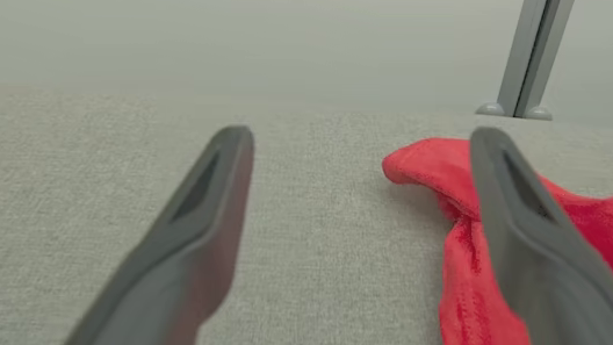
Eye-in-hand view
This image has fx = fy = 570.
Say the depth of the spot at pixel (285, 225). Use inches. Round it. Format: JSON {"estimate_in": 13}
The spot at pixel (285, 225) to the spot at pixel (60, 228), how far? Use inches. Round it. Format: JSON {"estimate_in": 4}
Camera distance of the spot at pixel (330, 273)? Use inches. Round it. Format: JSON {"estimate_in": 11}
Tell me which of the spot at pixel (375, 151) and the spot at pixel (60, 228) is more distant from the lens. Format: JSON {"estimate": "spot at pixel (375, 151)"}
